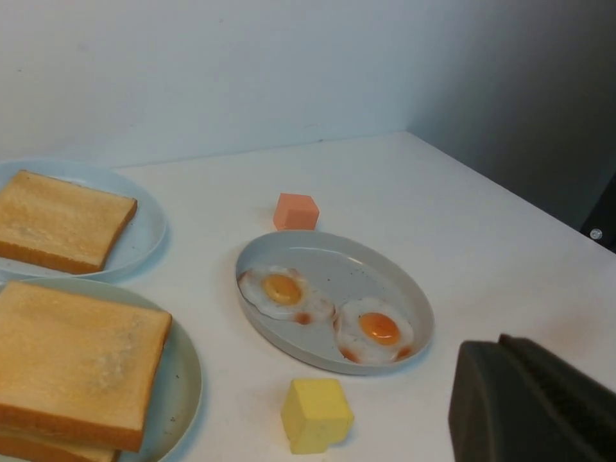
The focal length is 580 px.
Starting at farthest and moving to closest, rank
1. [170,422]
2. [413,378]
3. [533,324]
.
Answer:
[533,324] > [413,378] > [170,422]

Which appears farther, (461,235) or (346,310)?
(461,235)

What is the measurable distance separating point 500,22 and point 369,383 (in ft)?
2.47

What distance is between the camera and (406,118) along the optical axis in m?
0.97

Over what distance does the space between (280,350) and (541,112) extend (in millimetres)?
1058

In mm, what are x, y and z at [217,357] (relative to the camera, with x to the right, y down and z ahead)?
(-68, 95, 431)

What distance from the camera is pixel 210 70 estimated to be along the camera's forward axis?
64.0 cm

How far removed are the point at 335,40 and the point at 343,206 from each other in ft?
0.71

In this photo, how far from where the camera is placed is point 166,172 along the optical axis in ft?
2.15

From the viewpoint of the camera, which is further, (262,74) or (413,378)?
(262,74)

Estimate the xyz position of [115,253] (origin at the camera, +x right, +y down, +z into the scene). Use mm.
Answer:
(-166, 20, 491)

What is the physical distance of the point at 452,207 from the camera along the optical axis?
2.615 feet

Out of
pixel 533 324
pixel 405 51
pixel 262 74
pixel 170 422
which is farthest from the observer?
pixel 405 51

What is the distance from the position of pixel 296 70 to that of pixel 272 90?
41 mm

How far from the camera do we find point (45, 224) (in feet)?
1.55

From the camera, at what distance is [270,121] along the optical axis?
0.75m

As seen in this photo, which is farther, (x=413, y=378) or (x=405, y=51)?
(x=405, y=51)

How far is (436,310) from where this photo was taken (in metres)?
0.58

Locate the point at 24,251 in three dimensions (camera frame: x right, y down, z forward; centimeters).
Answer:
(-22.2, 1.6, 44.3)

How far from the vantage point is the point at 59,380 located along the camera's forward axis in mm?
321

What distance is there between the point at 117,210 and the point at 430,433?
0.33m

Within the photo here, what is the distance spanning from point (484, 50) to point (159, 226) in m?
0.70

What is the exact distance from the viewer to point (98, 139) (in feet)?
1.95
